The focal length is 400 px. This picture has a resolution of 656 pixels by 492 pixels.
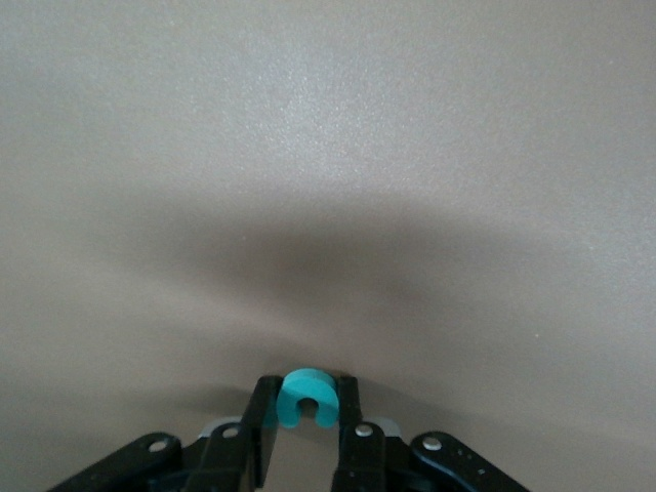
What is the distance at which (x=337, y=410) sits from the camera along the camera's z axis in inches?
5.94

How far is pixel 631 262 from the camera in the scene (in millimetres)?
151

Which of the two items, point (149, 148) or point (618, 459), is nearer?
point (149, 148)

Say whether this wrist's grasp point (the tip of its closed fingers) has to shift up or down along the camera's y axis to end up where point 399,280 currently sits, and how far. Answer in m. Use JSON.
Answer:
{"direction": "up", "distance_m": 0.051}

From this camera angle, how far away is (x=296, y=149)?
0.471 feet

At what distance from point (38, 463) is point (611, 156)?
0.26 metres

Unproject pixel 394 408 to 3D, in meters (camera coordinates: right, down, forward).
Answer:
(0.026, 0.064, 0.161)

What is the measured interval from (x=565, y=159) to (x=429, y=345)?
86mm

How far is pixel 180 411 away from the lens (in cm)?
16.1

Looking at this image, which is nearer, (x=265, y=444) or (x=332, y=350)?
(x=265, y=444)

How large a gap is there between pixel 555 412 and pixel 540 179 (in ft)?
0.31

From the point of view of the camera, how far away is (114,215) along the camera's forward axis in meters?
0.15

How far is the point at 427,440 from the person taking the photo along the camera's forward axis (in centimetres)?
11.0

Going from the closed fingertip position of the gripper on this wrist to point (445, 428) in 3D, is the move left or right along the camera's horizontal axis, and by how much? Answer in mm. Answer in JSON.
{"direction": "right", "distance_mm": 57}

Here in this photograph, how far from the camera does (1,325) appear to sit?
0.15 meters

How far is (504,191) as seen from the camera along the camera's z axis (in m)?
0.15

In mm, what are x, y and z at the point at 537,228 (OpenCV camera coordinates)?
(78, -8, 148)

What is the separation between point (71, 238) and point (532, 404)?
0.632 feet

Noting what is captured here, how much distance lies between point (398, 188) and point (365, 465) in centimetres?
9.2

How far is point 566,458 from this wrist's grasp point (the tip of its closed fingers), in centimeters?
11.1

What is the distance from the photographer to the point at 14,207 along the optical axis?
0.481 ft

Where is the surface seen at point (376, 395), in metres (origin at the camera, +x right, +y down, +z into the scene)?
(0.018, 0.058, 0.160)

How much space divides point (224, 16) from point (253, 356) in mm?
124

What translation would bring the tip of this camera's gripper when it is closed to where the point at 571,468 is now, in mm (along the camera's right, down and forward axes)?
(111, 30, 1)
